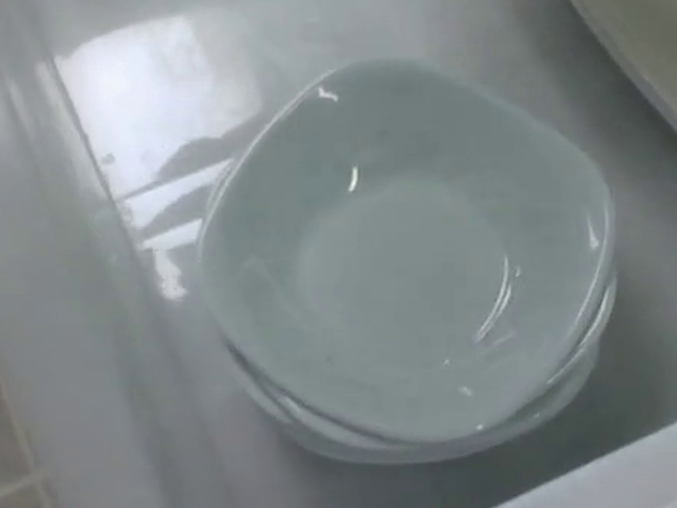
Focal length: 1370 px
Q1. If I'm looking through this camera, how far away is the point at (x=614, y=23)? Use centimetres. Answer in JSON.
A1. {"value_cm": 50}

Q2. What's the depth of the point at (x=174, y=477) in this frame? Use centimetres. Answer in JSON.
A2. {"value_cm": 38}

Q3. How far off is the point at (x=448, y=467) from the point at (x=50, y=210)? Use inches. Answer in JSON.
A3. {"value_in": 7}

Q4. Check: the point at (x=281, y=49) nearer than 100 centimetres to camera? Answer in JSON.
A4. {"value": true}

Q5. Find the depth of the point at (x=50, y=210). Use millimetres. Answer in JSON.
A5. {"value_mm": 371}

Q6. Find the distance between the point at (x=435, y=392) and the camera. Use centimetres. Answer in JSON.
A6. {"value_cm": 44}

